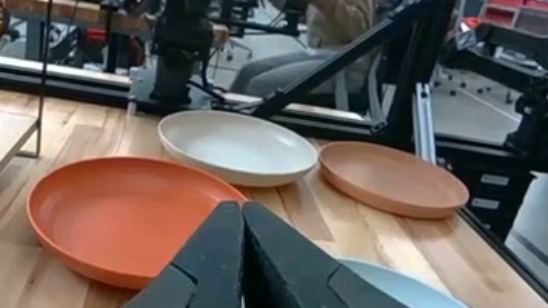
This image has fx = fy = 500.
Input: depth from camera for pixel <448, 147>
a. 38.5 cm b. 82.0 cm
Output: b.
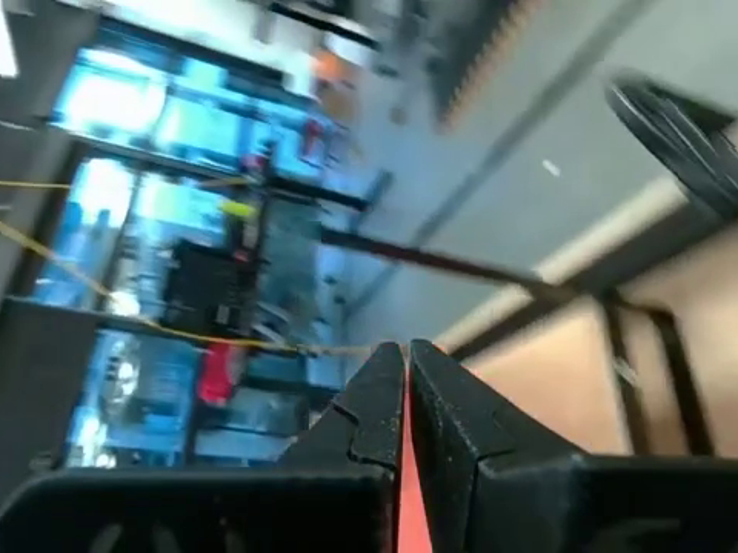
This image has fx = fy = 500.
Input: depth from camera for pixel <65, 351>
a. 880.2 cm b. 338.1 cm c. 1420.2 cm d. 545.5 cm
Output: b.
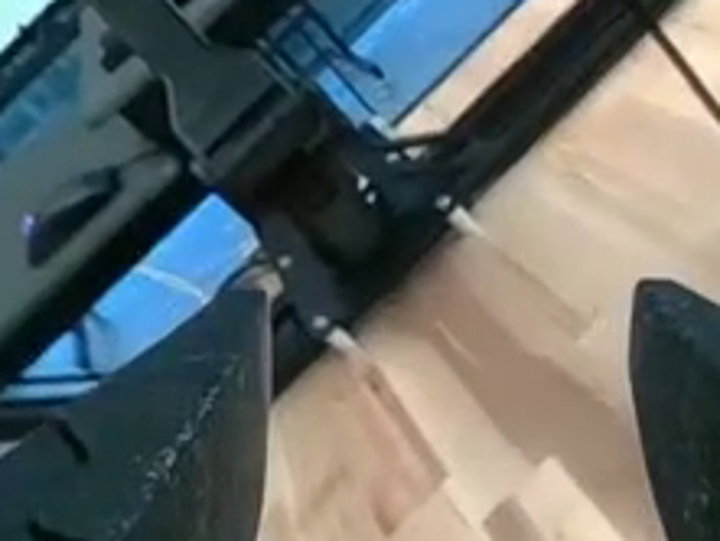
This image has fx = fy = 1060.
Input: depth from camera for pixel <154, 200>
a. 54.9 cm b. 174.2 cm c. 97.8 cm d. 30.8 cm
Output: c.
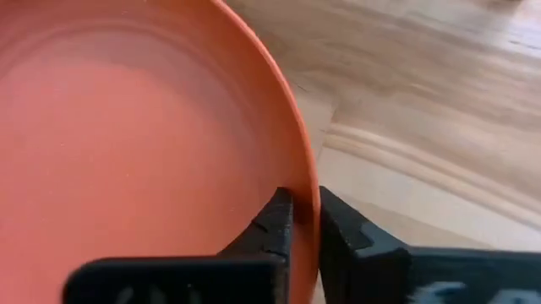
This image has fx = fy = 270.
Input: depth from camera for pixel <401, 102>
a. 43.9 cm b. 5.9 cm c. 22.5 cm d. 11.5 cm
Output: d.
